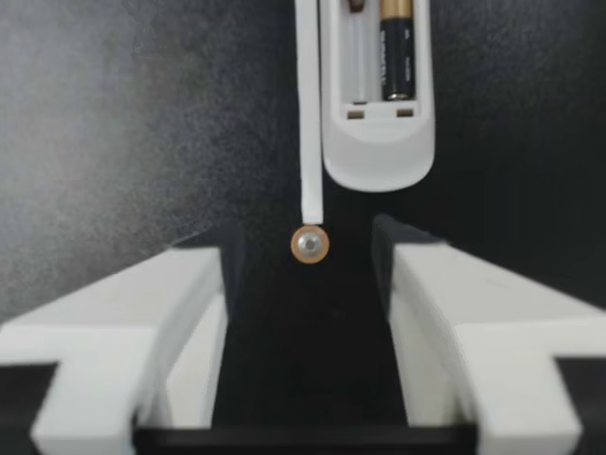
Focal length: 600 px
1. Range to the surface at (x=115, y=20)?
~27.0 cm
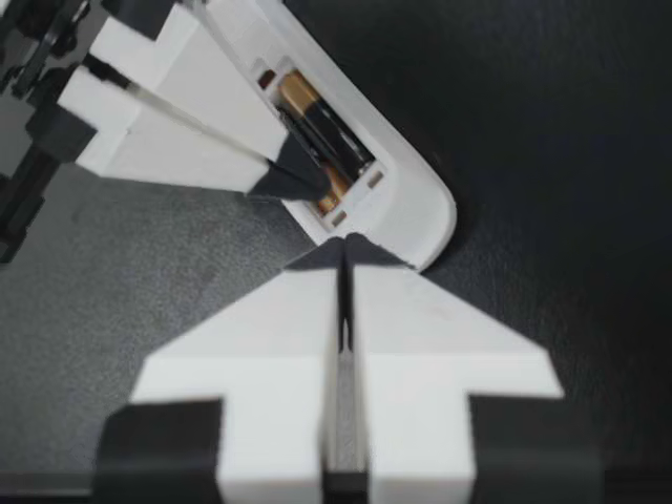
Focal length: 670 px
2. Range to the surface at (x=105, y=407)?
~32.6 cm
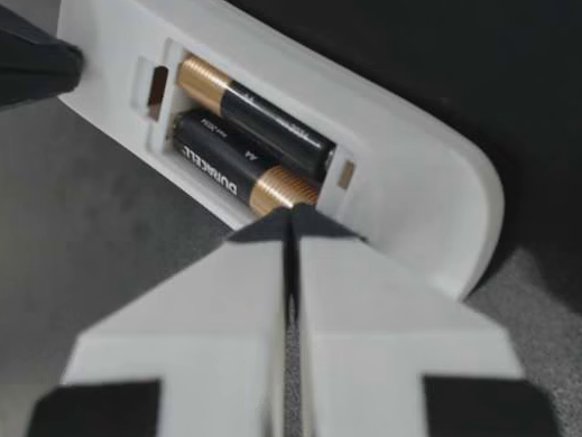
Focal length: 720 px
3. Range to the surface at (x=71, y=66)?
~19.3 cm
